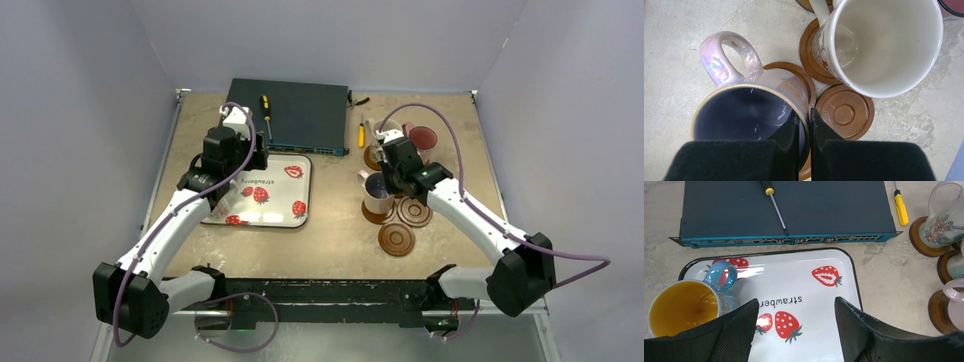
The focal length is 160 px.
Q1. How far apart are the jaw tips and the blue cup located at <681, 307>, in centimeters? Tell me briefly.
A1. About 21 cm from the blue cup located at <681, 307>.

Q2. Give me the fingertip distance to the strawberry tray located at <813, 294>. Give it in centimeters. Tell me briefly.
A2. roughly 20 cm

